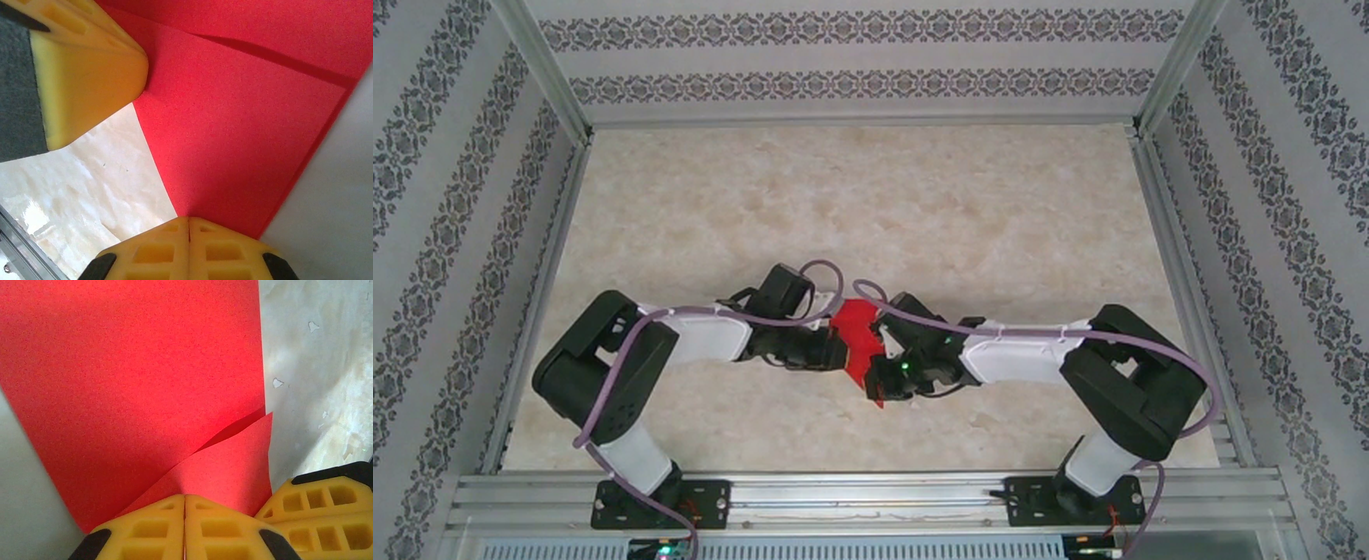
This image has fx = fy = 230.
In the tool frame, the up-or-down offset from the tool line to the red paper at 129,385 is 0.051 m up.
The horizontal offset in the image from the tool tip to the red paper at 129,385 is 0.018 m to the left.
